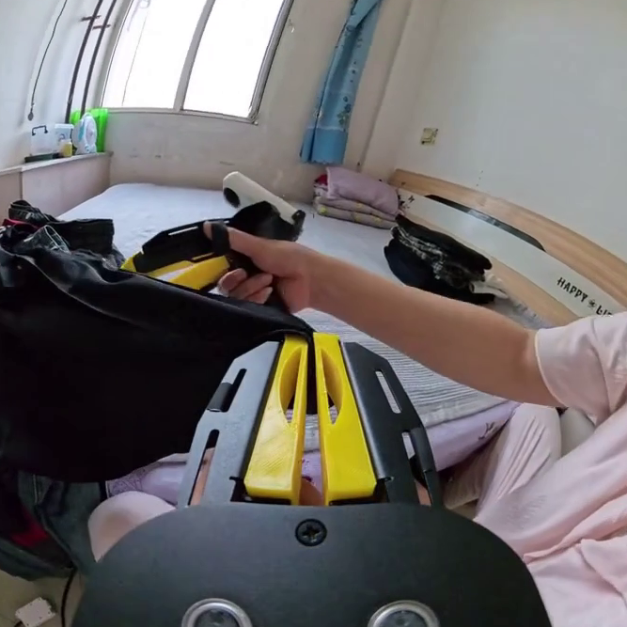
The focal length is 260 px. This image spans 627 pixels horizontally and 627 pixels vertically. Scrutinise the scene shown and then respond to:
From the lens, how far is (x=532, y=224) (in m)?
1.288

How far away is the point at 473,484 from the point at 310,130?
9.503 feet

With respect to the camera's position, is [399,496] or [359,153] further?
[359,153]

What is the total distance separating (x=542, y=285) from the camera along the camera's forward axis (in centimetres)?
121.1

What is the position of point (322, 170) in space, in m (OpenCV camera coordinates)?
(0.092, -1.485, 2.528)

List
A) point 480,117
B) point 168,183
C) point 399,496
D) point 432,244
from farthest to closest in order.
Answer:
1. point 168,183
2. point 480,117
3. point 432,244
4. point 399,496

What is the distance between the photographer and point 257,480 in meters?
0.060

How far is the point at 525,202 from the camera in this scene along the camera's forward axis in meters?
1.334

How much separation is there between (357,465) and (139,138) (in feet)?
9.888

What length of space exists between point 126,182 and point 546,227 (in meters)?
3.443

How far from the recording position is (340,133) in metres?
2.235

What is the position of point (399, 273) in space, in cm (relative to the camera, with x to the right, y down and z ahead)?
(44.1, -21.2, 131.7)

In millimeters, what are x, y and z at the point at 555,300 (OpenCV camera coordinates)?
(1388, -93, 1133)

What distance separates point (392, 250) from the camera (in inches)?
54.16

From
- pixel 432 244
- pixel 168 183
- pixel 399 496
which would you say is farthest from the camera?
pixel 168 183

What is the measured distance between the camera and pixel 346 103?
2.088 m

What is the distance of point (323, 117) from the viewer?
2152mm

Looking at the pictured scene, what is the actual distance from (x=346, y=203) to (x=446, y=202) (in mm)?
871

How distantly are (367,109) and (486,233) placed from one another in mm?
1805

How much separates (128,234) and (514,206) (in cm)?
227.1

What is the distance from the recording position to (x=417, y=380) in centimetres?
63.7

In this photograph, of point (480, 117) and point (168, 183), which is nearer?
point (480, 117)

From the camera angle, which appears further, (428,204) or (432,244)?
(428,204)
